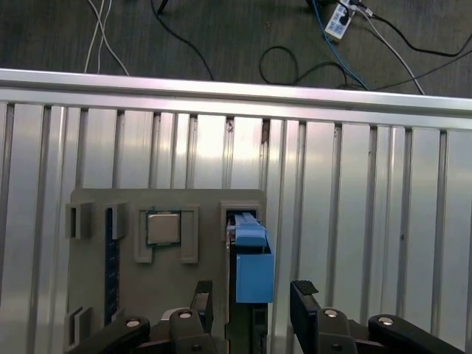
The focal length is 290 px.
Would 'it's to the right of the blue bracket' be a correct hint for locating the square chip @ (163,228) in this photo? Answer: no
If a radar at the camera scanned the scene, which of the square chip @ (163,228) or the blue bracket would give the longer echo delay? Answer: the square chip
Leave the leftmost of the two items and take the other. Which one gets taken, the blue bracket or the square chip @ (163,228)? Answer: the blue bracket
